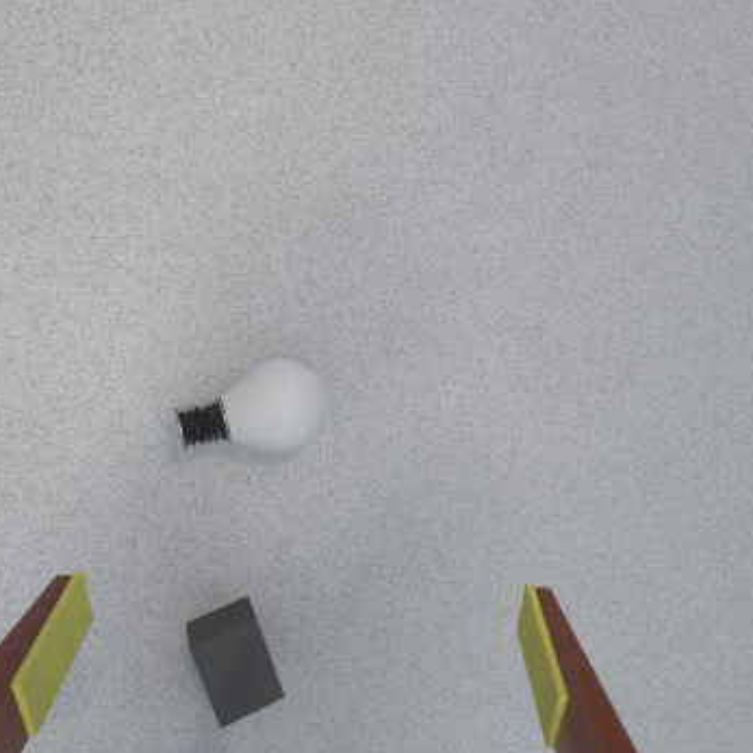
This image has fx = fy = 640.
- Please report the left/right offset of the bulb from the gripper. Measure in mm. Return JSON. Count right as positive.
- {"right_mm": -45}
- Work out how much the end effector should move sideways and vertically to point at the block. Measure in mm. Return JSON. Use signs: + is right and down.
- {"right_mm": -65, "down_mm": 209}
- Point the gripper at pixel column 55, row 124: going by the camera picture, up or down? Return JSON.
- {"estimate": "up"}
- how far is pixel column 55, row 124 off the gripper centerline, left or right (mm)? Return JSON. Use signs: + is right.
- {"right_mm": -156}
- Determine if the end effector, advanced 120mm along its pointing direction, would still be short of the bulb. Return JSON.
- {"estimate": true}
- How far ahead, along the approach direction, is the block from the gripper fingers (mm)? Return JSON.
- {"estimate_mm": 154}
